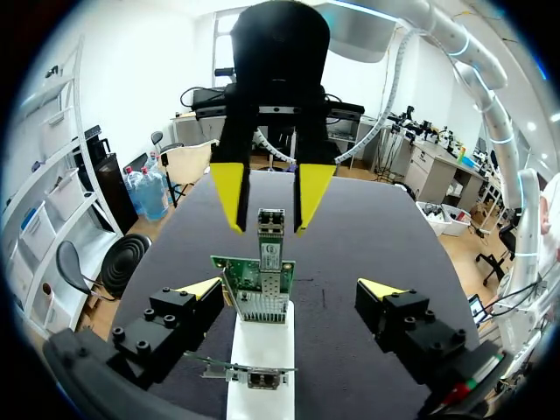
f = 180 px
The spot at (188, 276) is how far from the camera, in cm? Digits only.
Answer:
26.7
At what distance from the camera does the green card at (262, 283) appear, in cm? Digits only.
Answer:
14.4
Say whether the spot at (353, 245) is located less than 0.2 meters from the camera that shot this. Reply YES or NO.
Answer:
NO
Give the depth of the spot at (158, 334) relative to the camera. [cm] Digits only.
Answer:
4.4
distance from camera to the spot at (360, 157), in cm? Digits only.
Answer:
272.4
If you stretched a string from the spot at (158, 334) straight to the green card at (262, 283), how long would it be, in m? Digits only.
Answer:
0.104
